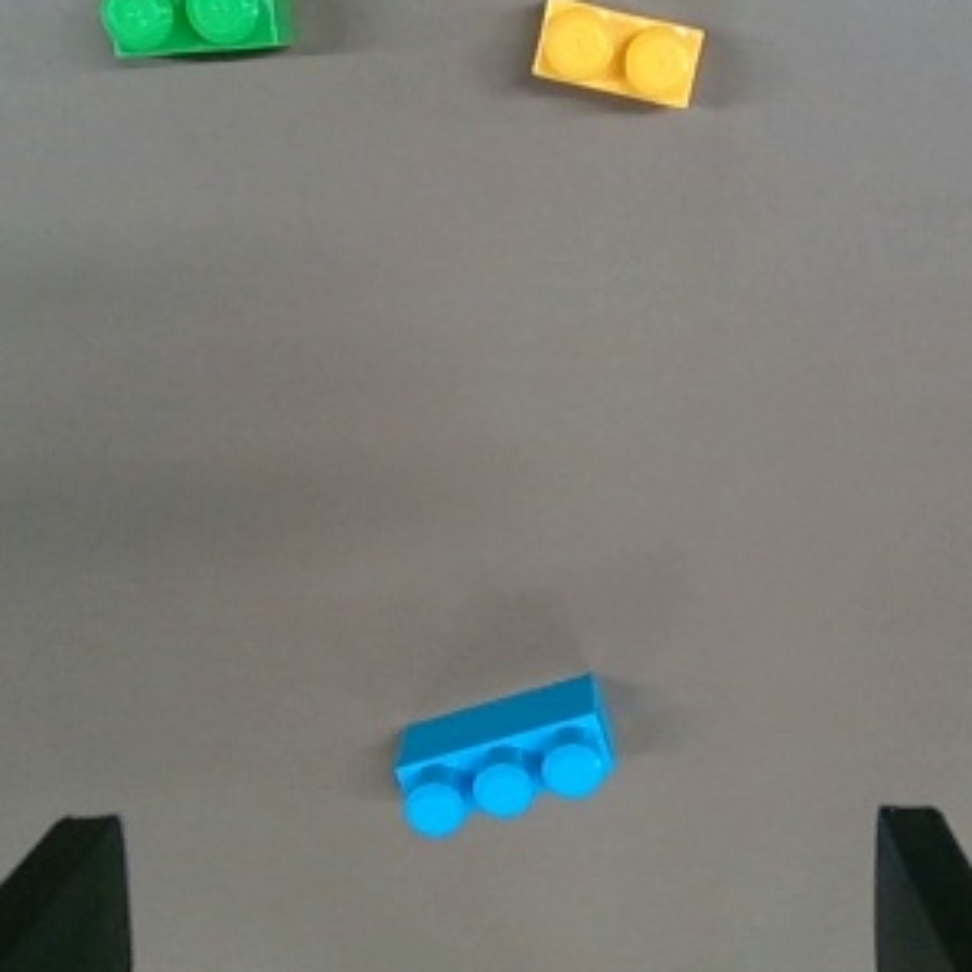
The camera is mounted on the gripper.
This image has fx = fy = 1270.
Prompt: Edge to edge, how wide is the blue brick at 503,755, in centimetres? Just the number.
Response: 5

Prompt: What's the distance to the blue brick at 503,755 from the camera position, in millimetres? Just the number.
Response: 564

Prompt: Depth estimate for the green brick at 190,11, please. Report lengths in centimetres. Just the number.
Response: 47

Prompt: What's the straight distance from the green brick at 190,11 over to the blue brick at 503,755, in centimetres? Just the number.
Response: 34

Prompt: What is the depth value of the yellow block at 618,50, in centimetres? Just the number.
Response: 49

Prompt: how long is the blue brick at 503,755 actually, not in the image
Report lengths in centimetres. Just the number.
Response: 10

